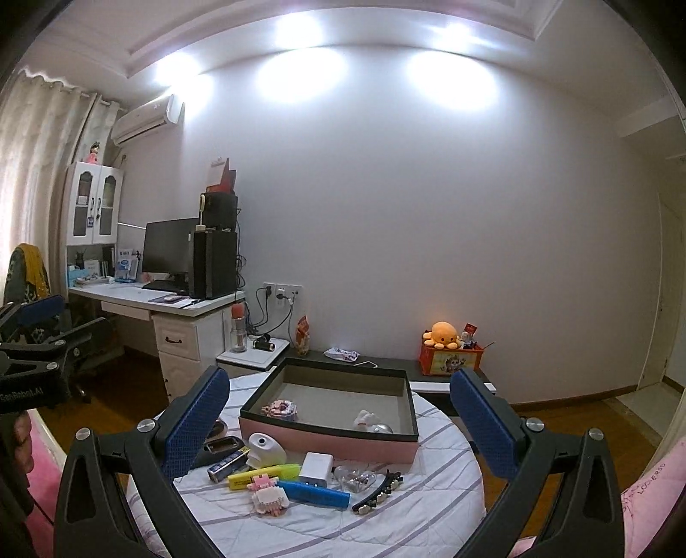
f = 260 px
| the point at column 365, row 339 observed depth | 152 centimeters |
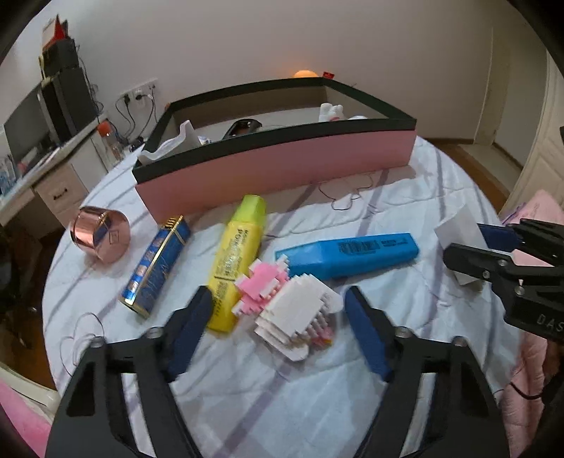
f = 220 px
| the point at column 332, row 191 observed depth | 19 centimeters |
